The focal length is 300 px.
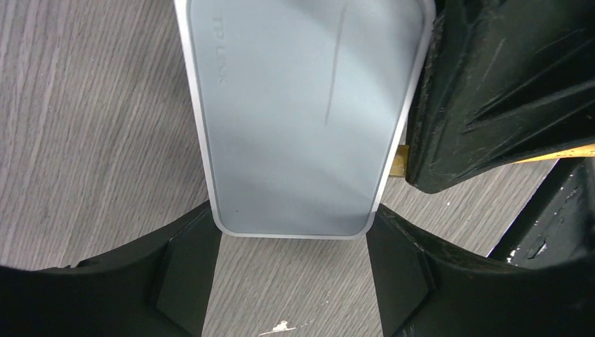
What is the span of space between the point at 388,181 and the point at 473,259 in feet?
0.314

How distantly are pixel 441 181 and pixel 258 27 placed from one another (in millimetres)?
85

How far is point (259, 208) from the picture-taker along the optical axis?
126 millimetres

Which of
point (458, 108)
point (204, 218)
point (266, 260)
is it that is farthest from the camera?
point (266, 260)

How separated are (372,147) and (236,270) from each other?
0.382ft

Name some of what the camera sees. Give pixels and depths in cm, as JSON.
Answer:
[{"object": "grey-white switch", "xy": [301, 119], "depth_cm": 10.0}, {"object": "plug", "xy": [398, 160], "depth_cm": 12.0}]

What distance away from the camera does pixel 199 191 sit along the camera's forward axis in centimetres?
16.2

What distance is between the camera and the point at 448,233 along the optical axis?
0.608ft

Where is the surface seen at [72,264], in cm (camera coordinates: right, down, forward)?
(-12.5, 5.3, 16.6)

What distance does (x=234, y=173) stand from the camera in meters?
0.114

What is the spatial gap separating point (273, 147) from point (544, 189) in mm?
179

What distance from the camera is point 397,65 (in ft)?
0.291

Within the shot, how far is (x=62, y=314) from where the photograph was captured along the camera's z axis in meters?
0.053

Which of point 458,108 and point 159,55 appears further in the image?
point 159,55

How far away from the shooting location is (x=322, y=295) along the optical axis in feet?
0.622

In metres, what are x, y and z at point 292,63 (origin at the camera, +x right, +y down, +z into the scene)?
(-0.001, -0.031, 0.088)

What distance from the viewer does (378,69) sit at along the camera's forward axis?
89 millimetres

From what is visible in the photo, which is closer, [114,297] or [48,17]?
[114,297]
